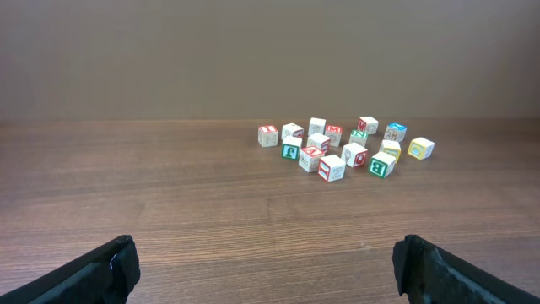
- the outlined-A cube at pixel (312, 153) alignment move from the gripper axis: 6.9 cm to the right; 12.7 cm down
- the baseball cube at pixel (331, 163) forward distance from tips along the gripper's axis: 30.3 cm
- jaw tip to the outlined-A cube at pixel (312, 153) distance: 36.3 cm
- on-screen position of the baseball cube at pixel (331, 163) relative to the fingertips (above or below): above
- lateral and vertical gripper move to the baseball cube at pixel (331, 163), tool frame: 9.4 cm to the right; 13.0 cm down
